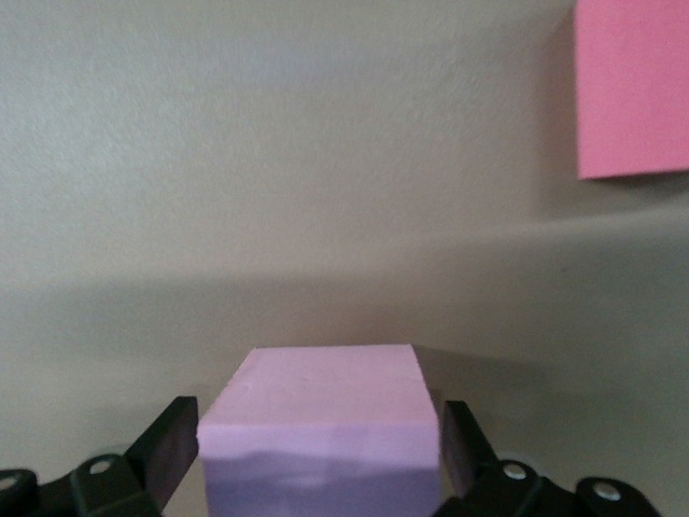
Left or right: which way does the purple block at (319, 431) travel to reach the pink block at (632, 85) in this shot?
A: right B: left
-> A
In the image, does the pink block at (632, 85) appear up or down from the purple block at (319, 431)?
A: down B: up
-> B
